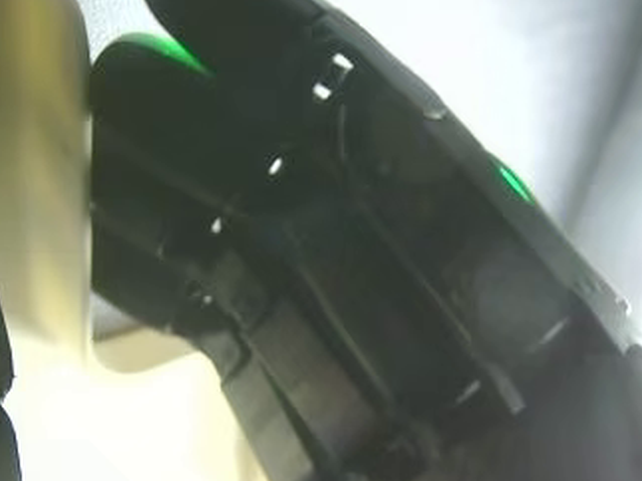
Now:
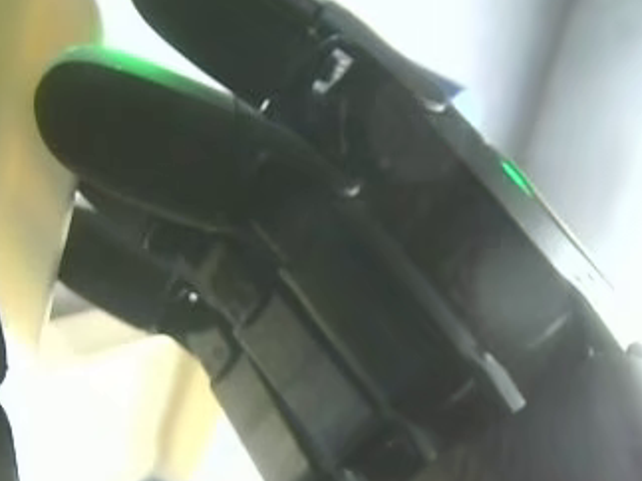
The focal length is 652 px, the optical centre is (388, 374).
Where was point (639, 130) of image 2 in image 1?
out of view
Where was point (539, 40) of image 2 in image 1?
[581, 158]
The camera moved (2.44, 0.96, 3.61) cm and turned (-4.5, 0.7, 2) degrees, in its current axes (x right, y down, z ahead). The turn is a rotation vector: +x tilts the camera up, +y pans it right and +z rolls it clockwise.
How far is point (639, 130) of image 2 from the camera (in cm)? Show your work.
Same point in image 1: out of view, so can't triangulate
Depth by eye ≈ 32.5 cm
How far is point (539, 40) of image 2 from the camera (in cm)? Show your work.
Same point in image 1: (581, 158)
Lens distortion: small
Without the rotation = (581, 158) rotated by (4.5, -0.7, -2) degrees = (569, 94)
Disparity in y = 94 - 40 = 54 px
Pixels from centre = 94 - 374 = -280 px
Depth = (focal length · move down - pixels from centre · move ahead) / disparity = (652 · 0.96 - (-280) · 3.61) / 54 = (625.92 - (-1010.8)) / 54 = 1636.72 / 54 = 30.3 cm
